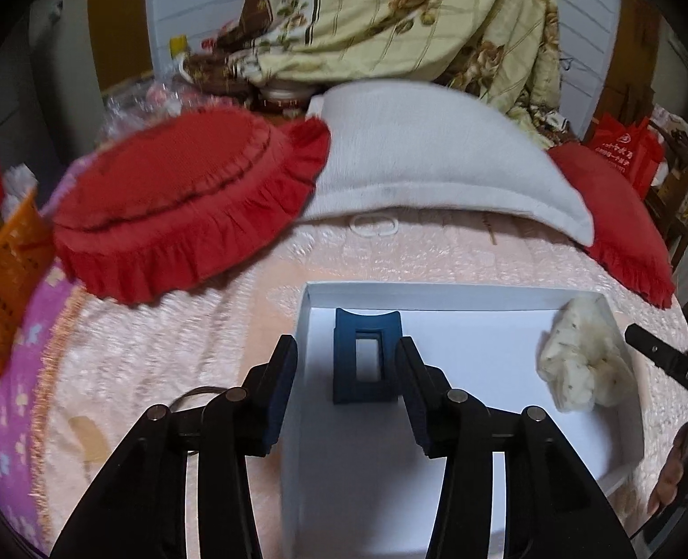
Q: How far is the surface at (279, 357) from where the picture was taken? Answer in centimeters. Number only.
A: 9.9
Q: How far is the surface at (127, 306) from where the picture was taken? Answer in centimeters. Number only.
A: 21.3
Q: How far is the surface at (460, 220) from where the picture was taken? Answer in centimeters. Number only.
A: 30.9
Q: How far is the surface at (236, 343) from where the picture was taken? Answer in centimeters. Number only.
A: 19.5
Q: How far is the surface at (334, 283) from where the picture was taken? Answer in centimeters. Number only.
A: 20.5
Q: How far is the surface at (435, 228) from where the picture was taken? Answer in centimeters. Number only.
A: 29.6
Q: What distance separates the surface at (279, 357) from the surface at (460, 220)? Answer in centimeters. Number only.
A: 28.7
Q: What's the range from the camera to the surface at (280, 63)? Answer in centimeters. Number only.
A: 48.8
